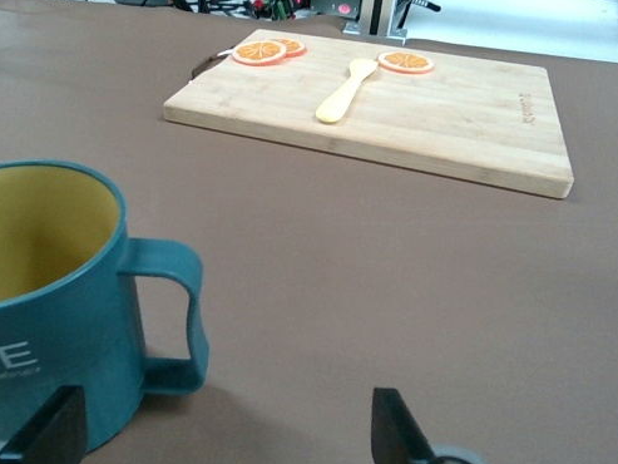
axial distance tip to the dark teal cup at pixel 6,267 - 0.055 m
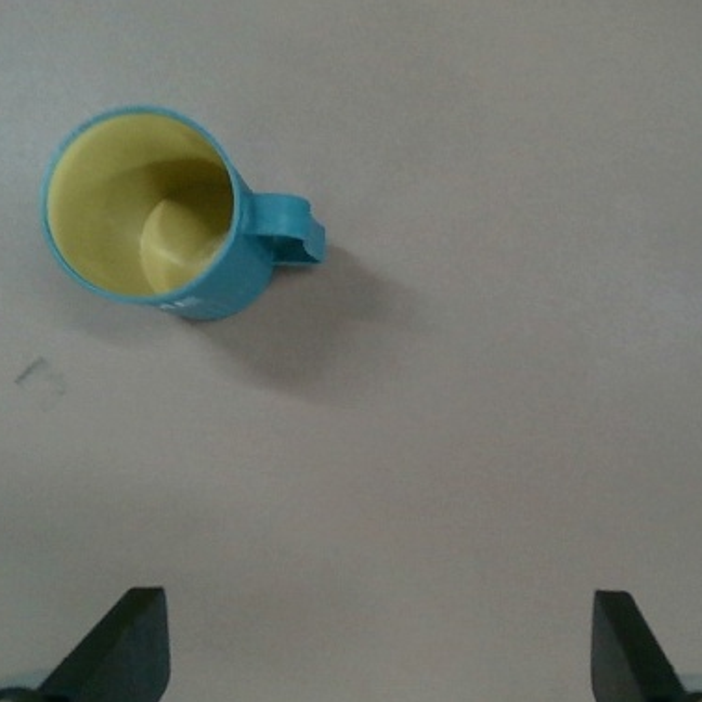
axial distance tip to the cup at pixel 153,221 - 0.232 m
